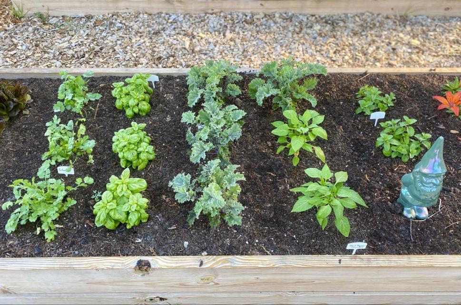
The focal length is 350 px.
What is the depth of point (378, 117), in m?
2.592
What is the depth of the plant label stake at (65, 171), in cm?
226.4
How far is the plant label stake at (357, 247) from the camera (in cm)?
188.4
